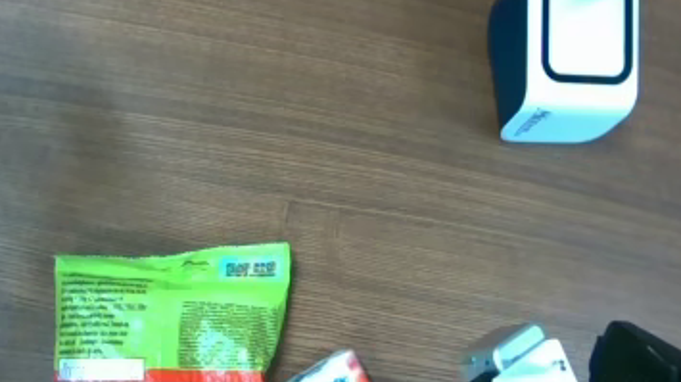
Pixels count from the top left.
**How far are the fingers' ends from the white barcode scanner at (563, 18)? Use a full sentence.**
Distance from the claw tips to the white barcode scanner at (563, 18) is estimated at 40.2 cm.

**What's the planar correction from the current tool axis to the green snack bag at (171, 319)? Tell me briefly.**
The gripper should go 6.4 cm left and 18.2 cm down.

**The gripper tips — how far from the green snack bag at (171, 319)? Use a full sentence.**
Measured from the fingertips, the green snack bag at (171, 319) is 28.3 cm away.

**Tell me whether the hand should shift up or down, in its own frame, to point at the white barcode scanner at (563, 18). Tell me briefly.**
Move the gripper down.

